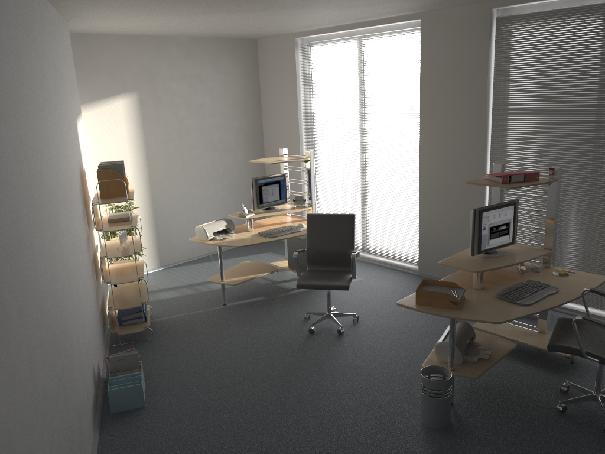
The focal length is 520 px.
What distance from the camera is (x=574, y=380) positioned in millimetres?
4020

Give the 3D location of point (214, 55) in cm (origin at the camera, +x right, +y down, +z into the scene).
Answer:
(-121, -234, 717)

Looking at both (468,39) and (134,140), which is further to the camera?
(134,140)

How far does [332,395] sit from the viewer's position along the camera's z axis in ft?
13.0

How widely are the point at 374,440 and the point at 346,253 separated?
205 cm

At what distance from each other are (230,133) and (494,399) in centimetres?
516

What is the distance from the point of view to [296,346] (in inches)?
188

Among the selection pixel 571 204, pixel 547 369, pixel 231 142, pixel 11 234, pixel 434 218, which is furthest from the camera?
pixel 231 142

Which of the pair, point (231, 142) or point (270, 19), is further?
point (231, 142)

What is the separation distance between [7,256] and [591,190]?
15.6 feet

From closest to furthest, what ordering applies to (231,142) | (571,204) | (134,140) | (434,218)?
(571,204)
(434,218)
(134,140)
(231,142)

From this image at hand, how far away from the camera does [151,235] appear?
6928mm

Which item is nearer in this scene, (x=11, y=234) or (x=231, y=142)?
(x=11, y=234)

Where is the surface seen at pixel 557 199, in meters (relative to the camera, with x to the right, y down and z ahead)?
(2.04, -0.22, 4.20)

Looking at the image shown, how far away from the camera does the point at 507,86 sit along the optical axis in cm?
520

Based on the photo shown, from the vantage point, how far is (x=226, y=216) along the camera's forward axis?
7727 millimetres

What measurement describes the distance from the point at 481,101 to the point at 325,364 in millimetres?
3083

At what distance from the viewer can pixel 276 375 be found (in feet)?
14.1

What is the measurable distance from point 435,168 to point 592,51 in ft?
6.23

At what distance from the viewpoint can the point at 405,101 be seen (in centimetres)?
609

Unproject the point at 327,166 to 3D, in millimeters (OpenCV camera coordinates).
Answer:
(346, -827, 7226)

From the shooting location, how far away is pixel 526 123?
5148 millimetres

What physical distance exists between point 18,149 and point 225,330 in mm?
3079
